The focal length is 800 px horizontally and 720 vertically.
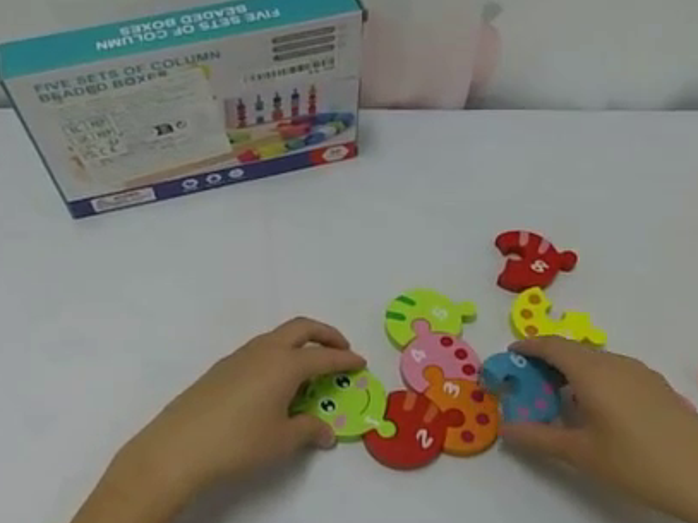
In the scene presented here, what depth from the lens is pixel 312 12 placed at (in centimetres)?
48.8

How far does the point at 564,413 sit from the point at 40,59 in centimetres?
39.5

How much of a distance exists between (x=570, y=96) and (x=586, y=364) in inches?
12.42

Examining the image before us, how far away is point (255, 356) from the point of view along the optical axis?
0.462 metres

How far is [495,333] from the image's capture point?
0.540 meters

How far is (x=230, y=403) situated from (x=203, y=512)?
8.2 centimetres

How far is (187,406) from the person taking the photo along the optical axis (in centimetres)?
43.5

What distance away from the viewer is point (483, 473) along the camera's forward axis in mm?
497

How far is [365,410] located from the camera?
0.506 m

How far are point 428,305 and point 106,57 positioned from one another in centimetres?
27.3

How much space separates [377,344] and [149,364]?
0.156m

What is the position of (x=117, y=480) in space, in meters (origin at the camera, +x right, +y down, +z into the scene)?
(-0.115, 0.119, 0.403)

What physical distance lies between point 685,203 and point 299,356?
0.333 meters

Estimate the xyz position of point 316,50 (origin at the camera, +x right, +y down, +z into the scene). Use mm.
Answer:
(-21, -151, 509)

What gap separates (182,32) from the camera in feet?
1.551

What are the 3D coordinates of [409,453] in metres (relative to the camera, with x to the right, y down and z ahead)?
(0.035, 0.126, 0.496)

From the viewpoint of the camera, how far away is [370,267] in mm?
574

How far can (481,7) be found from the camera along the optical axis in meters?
0.596
